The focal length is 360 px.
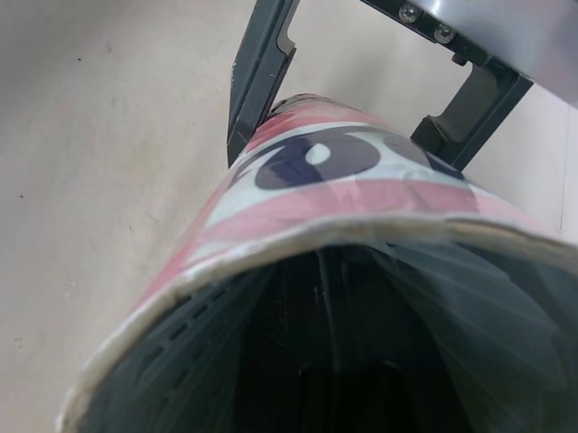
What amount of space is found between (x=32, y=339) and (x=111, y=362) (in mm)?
127

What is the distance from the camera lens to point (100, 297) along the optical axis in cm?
15.2

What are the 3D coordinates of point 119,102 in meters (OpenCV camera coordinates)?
(-0.080, -0.054, 0.169)

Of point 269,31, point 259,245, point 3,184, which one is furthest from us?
point 3,184

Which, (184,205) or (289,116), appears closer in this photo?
(289,116)

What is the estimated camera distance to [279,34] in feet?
0.309

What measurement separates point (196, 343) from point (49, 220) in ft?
0.414

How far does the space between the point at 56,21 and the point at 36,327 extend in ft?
0.450

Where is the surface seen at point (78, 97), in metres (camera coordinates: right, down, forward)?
(-0.096, -0.055, 0.163)

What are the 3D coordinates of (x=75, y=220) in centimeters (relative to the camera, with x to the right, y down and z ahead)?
(-9.2, 0.2, 15.4)

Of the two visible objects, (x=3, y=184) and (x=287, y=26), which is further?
(x=3, y=184)

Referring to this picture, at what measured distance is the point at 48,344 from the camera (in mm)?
143

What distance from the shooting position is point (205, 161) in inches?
7.01

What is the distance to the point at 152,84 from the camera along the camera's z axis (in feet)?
0.578

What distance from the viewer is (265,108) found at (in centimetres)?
10.6

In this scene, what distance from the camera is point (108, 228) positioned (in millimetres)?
158

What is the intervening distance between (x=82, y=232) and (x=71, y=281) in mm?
21

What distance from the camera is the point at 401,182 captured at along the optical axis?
0.049 metres

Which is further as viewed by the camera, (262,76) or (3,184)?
(3,184)

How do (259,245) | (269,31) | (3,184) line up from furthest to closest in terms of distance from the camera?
(3,184) > (269,31) > (259,245)

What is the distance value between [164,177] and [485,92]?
135 millimetres

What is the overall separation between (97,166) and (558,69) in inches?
6.60

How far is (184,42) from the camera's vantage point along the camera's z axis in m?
0.186
